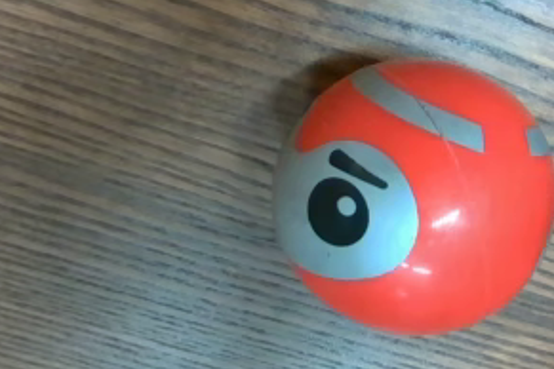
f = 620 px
<question>What's the grasp width for the orange toy (cm)? Round it. Return JSON.</question>
<answer>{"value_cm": 5}</answer>
<question>The orange toy is how far from the camera (cm)? Round it. Return JSON.</question>
<answer>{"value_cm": 11}</answer>
